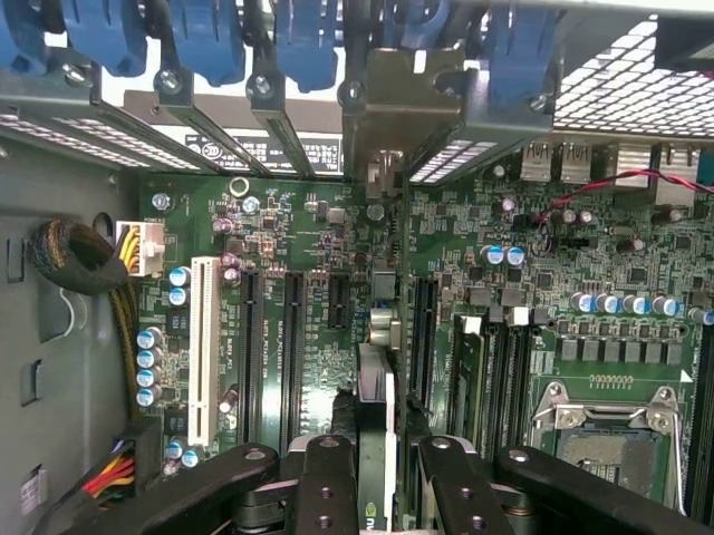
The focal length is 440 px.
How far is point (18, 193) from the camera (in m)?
0.14
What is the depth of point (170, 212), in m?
0.20
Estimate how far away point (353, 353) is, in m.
0.21
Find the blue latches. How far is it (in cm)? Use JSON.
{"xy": [300, 39], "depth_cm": 8.3}
